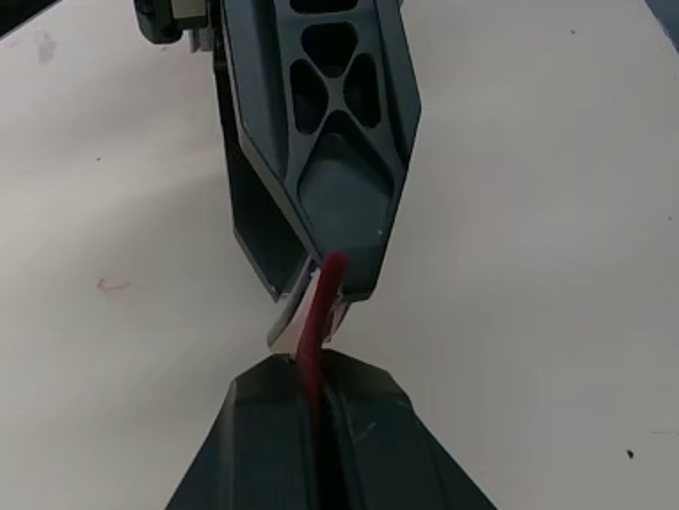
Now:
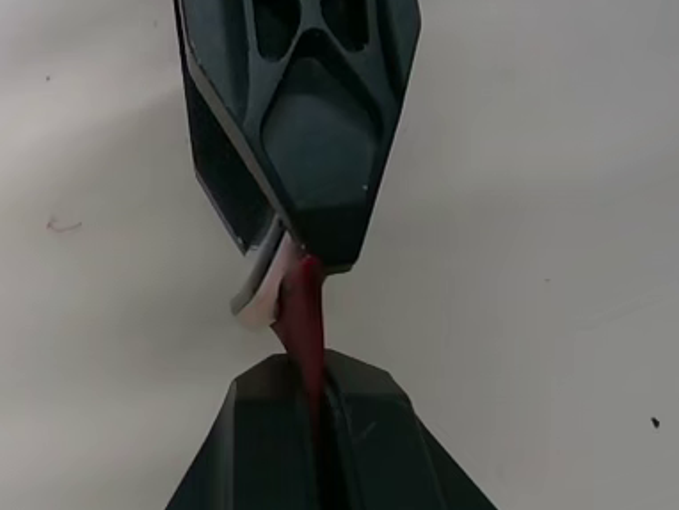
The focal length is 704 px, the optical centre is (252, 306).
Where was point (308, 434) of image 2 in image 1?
on the gripper
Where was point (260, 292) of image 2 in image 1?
[295, 328]
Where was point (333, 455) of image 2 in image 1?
on the gripper
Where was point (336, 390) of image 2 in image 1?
on the gripper
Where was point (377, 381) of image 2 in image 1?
on the gripper
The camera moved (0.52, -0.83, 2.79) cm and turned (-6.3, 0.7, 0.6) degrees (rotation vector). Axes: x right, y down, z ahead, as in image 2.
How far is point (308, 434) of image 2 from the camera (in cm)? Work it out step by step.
In image 1: it moves with the camera, so can't triangulate
Depth by eye ~ 7.1 cm
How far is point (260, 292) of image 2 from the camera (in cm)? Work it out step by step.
In image 1: (295, 328)
Lens distortion: small
Without the rotation = (295, 328) rotated by (6.3, -0.7, -0.6) degrees = (286, 250)
Parallax in y = 250 - 292 = -42 px
Pixels from centre = 250 - 306 = -56 px
Depth = (focal length * move down - pixels from centre * move ahead) / parallax = (704 * (-0.83) - (-56) * 2.79) / (-42) = (-584.32 - (-156.24)) / (-42) = -428.08 / (-42) = 10.2 cm
